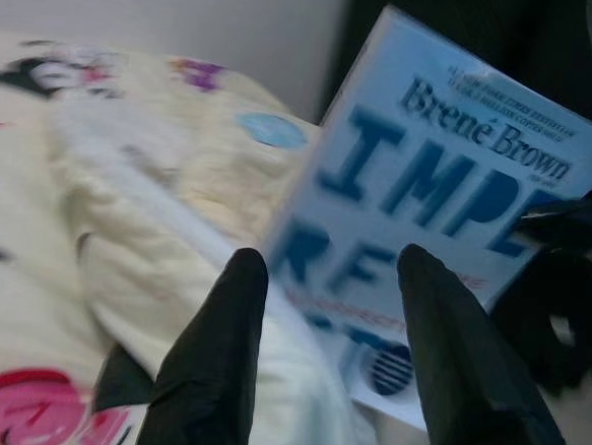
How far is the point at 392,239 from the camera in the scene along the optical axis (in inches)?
9.38

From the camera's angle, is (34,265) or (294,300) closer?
(294,300)

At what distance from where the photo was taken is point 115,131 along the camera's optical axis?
0.472 m

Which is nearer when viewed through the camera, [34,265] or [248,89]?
[34,265]

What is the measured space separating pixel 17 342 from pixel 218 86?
59.8 cm

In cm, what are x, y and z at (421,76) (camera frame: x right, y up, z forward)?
(5.8, 6.7, 19.0)

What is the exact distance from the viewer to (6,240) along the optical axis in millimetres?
343

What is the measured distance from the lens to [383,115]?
0.198 m

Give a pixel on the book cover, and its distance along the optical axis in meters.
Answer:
(457, 196), 0.229 meters

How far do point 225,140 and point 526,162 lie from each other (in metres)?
0.342

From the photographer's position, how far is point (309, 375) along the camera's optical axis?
8.56 inches

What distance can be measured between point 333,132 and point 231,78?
2.166 ft

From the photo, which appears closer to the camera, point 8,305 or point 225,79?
point 8,305

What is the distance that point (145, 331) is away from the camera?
0.225 metres

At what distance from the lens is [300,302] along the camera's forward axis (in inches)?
9.99

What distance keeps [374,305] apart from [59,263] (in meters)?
0.257

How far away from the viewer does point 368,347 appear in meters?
0.277

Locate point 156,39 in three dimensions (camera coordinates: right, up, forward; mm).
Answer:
(-285, 376, 841)
